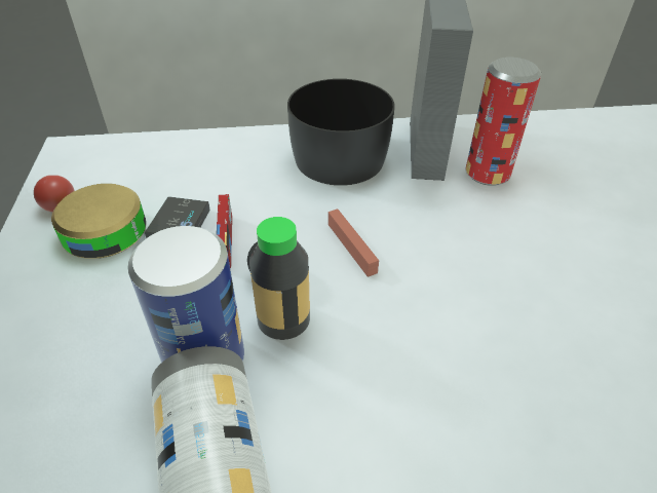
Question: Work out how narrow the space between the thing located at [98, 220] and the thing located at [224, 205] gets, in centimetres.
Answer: 7.8

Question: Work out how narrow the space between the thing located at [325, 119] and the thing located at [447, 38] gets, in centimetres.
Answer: 2.7

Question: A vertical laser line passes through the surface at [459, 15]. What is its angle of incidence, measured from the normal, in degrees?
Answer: 0

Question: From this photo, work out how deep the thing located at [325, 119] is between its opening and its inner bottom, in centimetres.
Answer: 7.1

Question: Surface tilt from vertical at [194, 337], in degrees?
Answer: 0

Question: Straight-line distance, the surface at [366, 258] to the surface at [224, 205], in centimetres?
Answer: 15.5

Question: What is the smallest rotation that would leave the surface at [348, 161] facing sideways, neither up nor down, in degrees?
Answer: 4

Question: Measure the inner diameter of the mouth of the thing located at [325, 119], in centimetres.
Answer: 11.8

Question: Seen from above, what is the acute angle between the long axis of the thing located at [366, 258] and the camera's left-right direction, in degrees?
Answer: 63

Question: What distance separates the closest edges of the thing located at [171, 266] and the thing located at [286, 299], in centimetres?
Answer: 2.0

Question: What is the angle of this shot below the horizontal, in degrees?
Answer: 44

